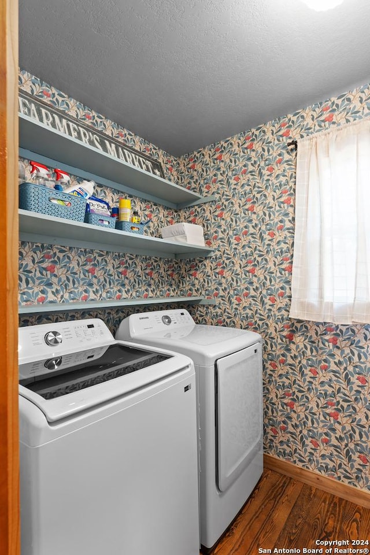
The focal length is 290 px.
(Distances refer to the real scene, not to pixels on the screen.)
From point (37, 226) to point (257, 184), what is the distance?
5.18 ft

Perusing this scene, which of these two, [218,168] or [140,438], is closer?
[140,438]

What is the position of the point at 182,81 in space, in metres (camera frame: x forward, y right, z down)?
(1.76, -0.02, -1.18)

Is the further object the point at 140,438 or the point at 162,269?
the point at 162,269

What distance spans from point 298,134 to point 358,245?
0.90 metres

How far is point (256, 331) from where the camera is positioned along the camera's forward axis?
223cm

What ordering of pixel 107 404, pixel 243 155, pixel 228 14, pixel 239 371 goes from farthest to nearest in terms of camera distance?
pixel 243 155, pixel 239 371, pixel 228 14, pixel 107 404

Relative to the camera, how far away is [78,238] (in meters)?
1.86

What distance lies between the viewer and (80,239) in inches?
74.6

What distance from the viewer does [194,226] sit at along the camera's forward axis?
239 cm

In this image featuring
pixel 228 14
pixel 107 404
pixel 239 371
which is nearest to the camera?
pixel 107 404

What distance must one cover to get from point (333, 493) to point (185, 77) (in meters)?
2.74

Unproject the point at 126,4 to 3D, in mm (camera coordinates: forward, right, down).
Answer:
(1283, -257, -1197)

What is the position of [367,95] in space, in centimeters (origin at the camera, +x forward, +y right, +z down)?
(179, 112, -111)

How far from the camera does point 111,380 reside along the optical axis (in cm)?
112

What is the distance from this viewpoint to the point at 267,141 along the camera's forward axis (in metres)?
2.21

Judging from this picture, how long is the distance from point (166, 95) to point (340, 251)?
4.89 feet

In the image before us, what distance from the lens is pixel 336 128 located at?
1875 mm

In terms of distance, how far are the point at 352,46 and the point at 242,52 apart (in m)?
0.56

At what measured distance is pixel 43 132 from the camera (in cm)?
144

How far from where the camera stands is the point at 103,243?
204 centimetres

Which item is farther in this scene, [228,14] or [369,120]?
[369,120]

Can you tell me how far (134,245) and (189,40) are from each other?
127 cm
